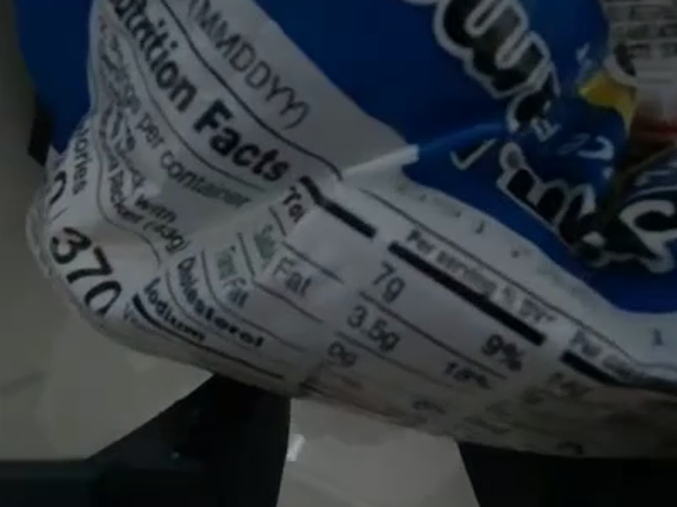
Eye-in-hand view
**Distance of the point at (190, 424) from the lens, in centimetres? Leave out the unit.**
6.6

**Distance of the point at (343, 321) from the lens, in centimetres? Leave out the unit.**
5.8

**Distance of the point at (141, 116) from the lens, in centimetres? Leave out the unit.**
6.2

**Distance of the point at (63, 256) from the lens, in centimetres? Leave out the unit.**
6.7

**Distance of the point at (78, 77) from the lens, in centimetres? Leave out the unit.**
7.2

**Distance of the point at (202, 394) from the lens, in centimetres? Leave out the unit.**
7.5

